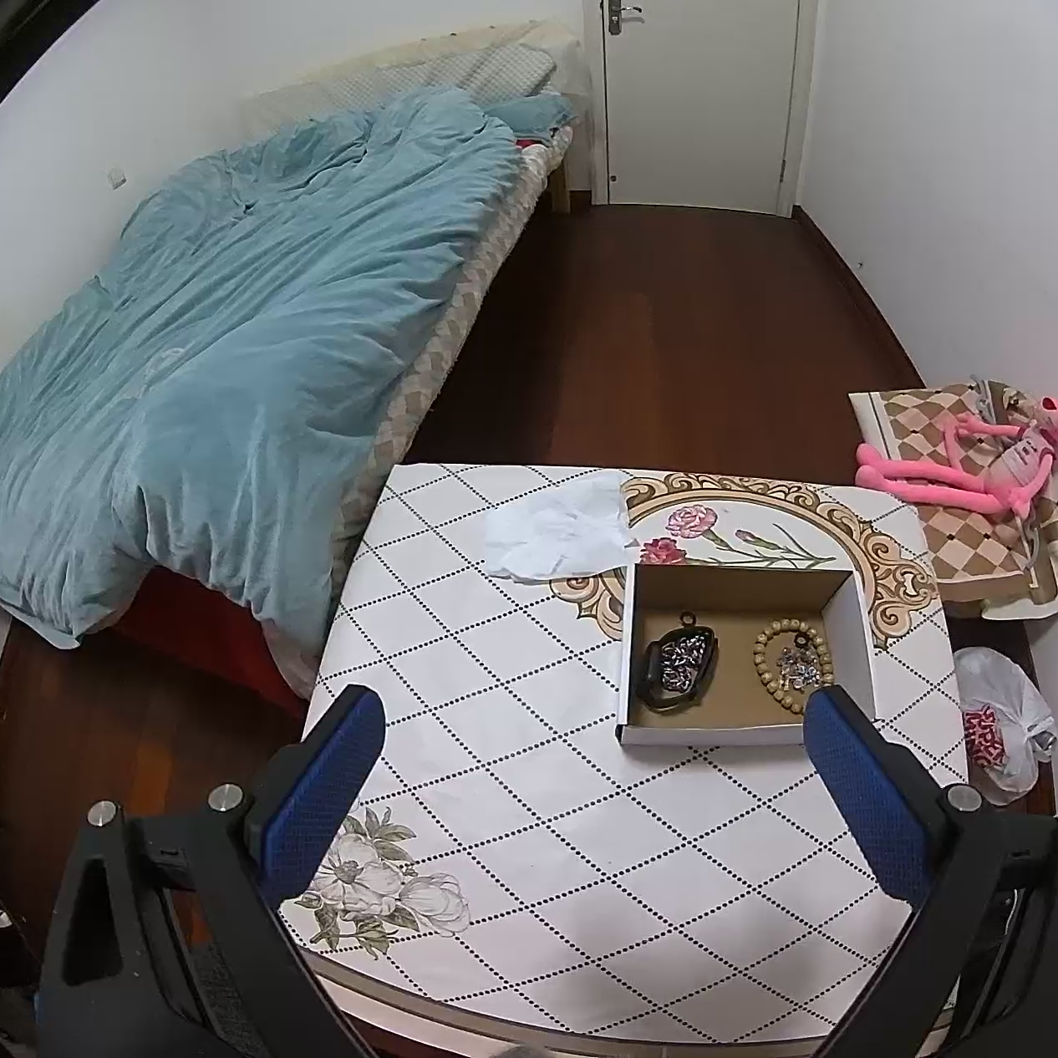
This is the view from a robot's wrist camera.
[request] Longest visible extent of the white tissue?
[reply] 130mm.
[request] Camera distance of the box?
[reply] 403mm.
